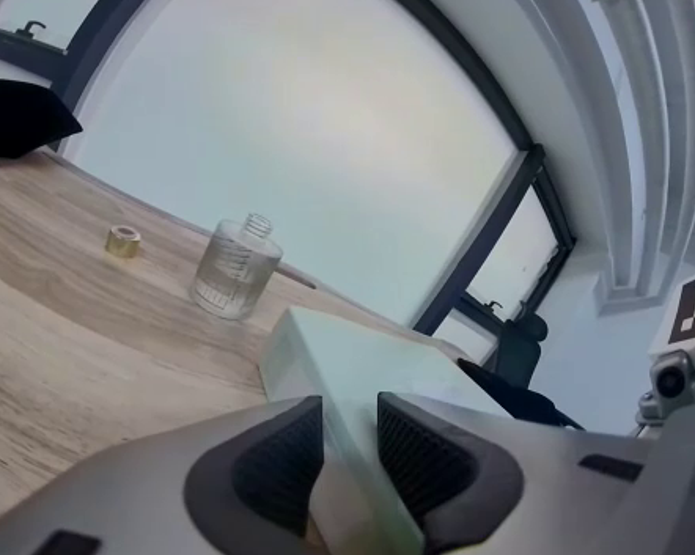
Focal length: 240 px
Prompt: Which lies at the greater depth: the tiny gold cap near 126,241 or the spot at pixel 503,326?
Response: spot at pixel 503,326

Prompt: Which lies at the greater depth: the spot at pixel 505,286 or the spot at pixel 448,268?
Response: spot at pixel 505,286

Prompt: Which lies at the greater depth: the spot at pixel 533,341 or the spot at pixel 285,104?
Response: spot at pixel 533,341

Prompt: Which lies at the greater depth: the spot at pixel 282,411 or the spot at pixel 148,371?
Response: spot at pixel 148,371

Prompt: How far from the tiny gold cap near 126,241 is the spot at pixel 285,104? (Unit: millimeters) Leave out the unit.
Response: 678

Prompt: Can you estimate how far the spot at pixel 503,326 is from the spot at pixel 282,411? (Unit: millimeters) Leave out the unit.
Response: 1360

